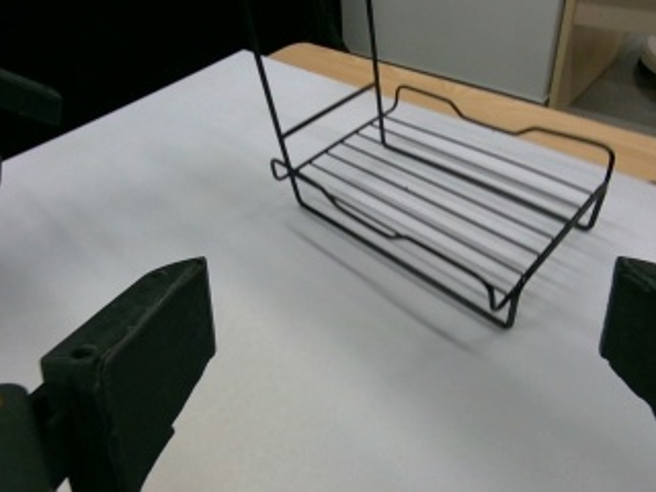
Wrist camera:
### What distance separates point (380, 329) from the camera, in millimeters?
276 mm

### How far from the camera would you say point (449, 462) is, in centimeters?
21.4 cm

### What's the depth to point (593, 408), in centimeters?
21.7 cm

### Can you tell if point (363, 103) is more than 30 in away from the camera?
no

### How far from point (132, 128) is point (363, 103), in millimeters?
267 mm

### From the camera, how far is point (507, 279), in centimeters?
28.4 cm

